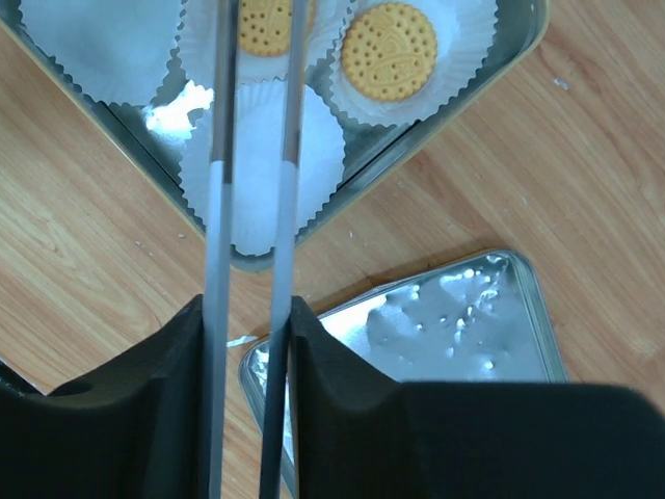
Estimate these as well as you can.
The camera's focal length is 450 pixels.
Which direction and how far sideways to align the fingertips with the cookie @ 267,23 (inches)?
0.2 right
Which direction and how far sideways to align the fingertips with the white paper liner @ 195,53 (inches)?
1.2 left
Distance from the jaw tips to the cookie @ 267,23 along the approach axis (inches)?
5.8
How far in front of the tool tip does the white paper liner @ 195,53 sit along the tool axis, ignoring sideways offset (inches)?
5.2
